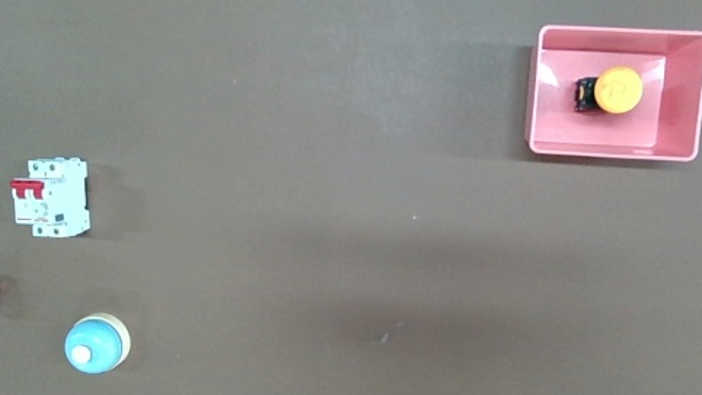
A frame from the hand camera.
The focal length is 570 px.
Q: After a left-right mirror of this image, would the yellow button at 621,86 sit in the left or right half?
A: Left
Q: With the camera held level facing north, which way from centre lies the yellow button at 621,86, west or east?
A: East
